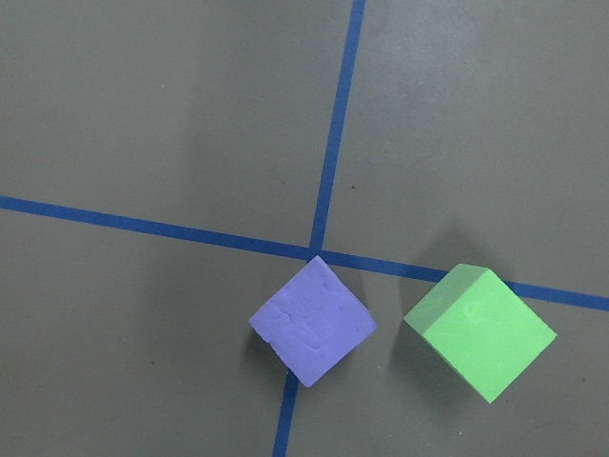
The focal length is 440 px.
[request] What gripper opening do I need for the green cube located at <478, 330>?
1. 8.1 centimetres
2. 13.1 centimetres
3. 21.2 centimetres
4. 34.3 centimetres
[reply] 1
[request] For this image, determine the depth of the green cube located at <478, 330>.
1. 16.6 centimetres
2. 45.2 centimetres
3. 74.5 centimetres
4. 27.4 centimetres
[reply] 4
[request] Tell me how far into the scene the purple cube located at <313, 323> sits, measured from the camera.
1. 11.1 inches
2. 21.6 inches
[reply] 1
